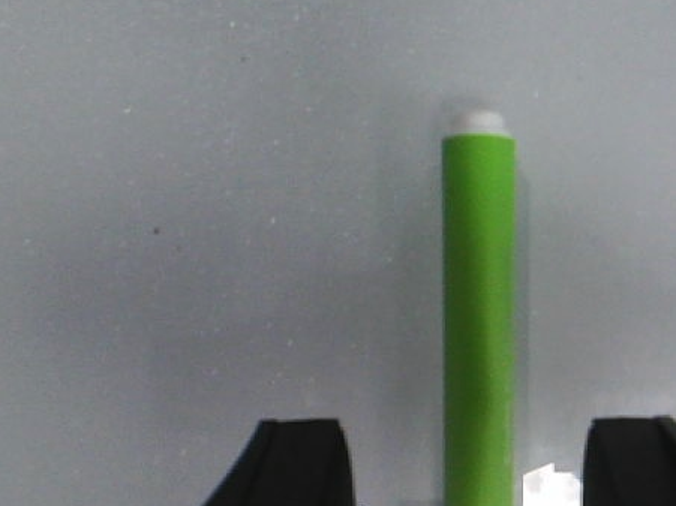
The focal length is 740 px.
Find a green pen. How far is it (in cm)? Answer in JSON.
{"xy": [478, 148], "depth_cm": 16.0}
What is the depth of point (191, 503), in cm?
17.6
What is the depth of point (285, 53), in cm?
17.4
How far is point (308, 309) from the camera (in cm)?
17.5
